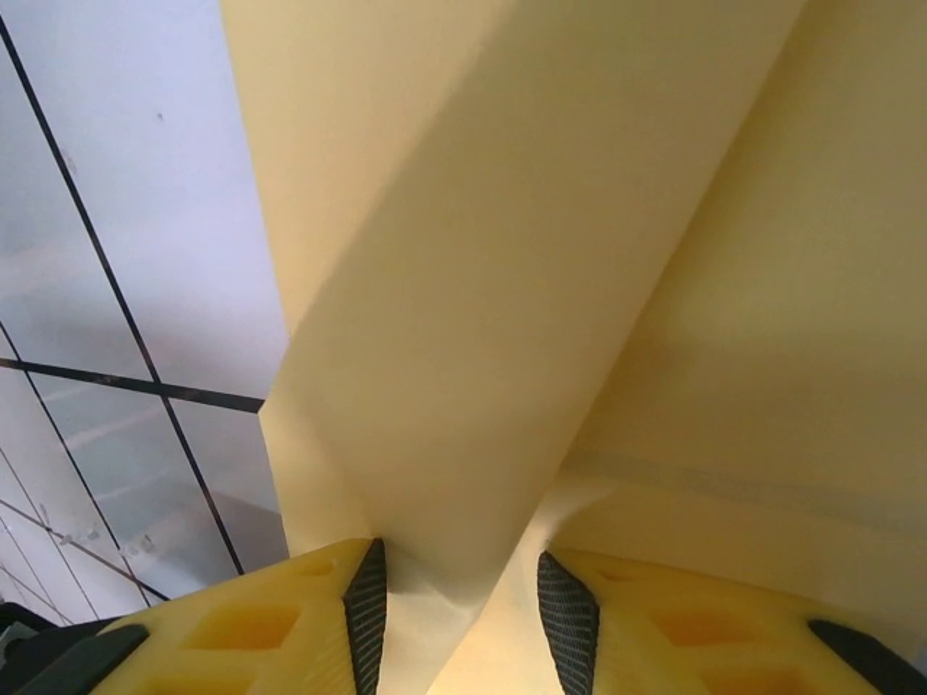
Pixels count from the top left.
I need the distance from the fingertips to the paper at pixel x=493, y=275.
1: 49 mm
2: 86 mm
1
